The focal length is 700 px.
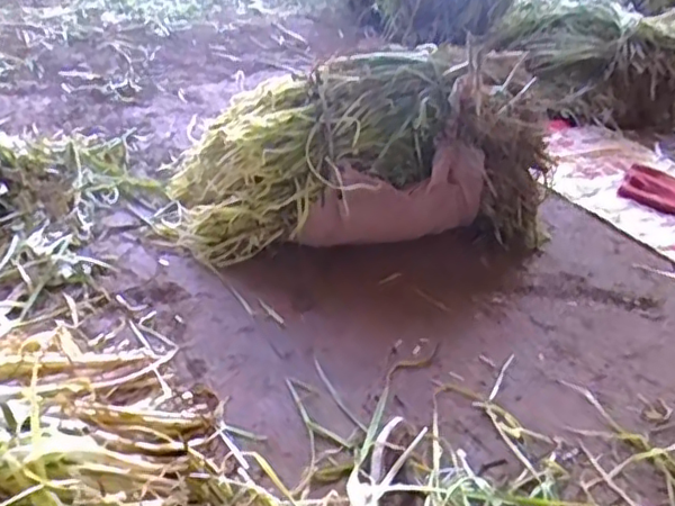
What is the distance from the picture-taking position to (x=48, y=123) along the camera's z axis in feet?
6.074

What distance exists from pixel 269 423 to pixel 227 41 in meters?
2.011

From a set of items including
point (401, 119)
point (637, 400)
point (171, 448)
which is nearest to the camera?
point (171, 448)

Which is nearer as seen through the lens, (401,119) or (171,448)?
(171,448)

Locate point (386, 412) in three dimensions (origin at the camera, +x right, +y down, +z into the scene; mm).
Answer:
(74, 240, 1052)

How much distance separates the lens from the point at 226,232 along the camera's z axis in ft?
4.439

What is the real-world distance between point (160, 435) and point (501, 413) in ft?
1.926

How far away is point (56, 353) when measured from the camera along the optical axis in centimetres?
70.8

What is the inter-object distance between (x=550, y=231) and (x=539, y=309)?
0.367 meters

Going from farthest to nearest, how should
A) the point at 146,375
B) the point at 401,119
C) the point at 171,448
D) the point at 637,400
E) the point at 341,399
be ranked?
the point at 401,119, the point at 637,400, the point at 341,399, the point at 146,375, the point at 171,448

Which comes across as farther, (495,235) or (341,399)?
(495,235)

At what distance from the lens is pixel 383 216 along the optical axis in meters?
1.330

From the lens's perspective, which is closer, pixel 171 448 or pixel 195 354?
pixel 171 448

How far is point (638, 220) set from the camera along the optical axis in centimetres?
181.1

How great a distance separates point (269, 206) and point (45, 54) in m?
1.401

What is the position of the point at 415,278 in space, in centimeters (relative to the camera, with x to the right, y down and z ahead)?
(15.2, 4.9, 136.0)

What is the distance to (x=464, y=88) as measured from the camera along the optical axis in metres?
1.449

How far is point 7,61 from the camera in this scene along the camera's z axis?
7.259ft

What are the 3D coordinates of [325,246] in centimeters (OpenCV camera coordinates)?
(-2.3, -1.2, 137.6)

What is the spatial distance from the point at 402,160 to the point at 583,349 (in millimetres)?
499

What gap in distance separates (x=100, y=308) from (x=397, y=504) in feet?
2.115

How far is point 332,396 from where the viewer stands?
107.0 centimetres

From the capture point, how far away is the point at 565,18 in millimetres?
2665
